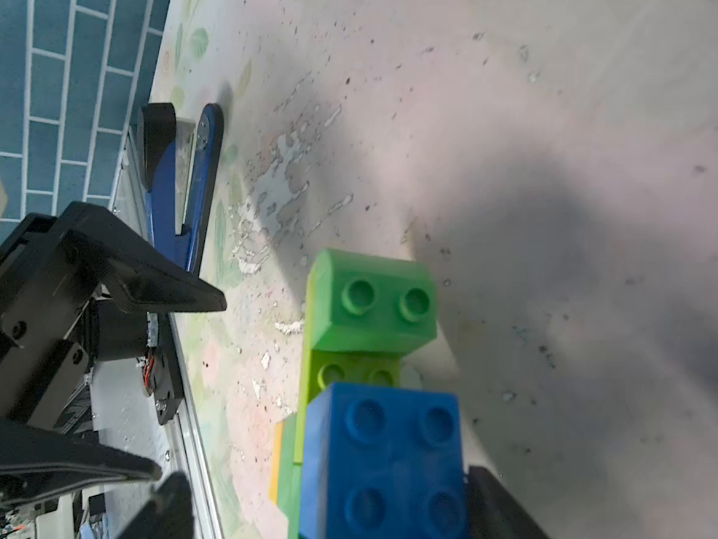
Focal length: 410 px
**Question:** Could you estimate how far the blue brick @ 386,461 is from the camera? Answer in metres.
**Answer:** 0.088 m

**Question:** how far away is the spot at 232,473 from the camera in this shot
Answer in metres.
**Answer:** 0.321 m

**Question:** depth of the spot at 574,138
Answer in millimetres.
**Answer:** 138 mm

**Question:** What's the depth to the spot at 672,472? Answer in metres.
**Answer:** 0.122 m

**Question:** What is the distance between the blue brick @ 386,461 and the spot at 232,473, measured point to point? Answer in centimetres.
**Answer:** 27.9 cm

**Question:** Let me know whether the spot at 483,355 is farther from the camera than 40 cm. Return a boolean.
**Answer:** False

